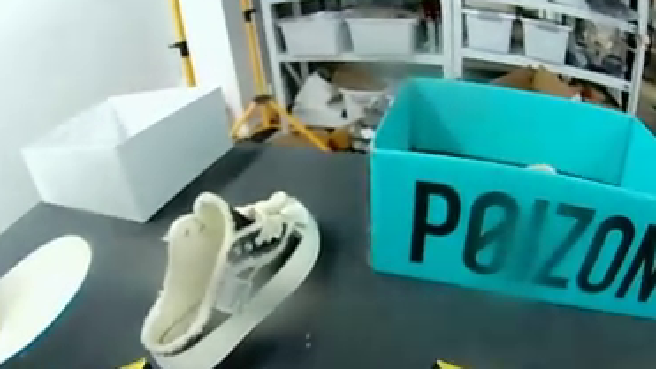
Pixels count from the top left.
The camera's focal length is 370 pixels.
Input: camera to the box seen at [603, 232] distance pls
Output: 26.8 cm
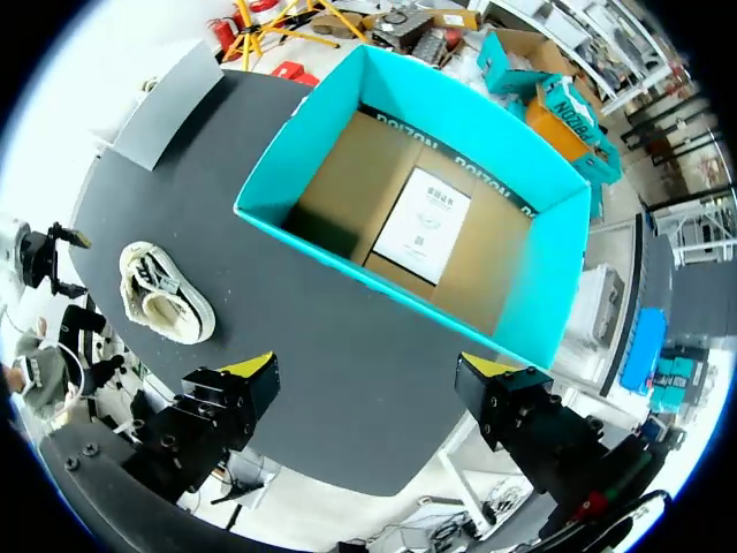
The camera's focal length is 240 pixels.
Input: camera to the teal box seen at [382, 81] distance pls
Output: 28.0 cm
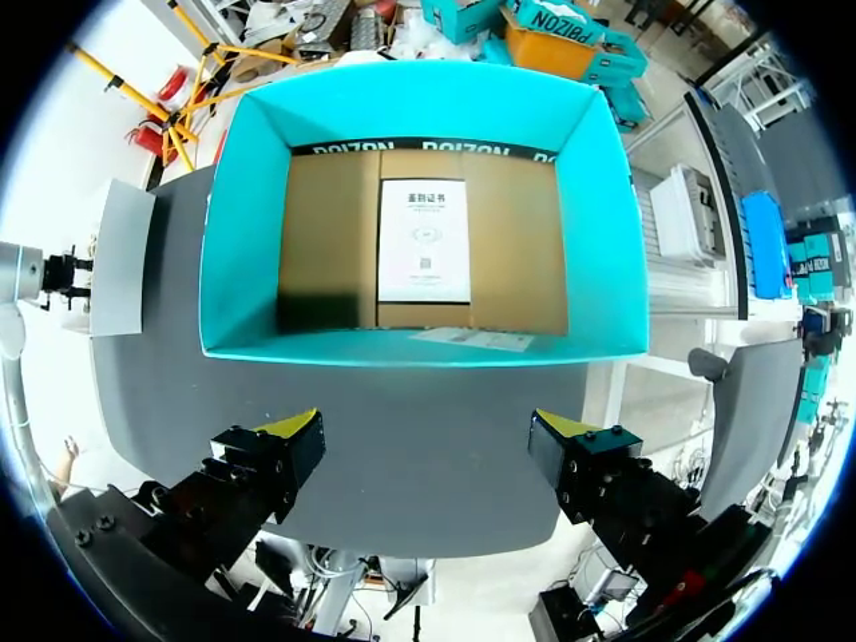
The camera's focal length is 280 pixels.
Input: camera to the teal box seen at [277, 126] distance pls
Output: 26.0 cm
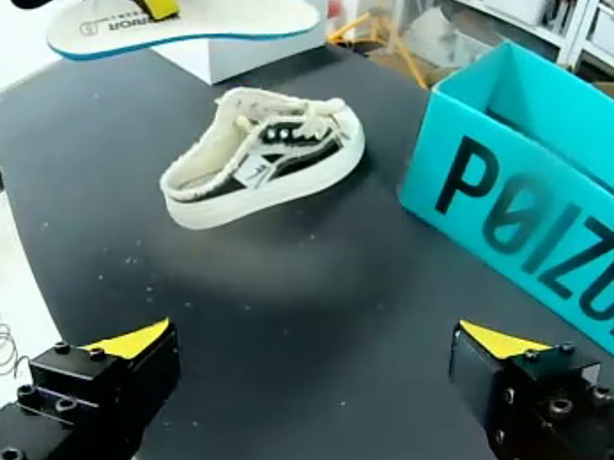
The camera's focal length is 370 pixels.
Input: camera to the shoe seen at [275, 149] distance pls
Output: 39.1 cm
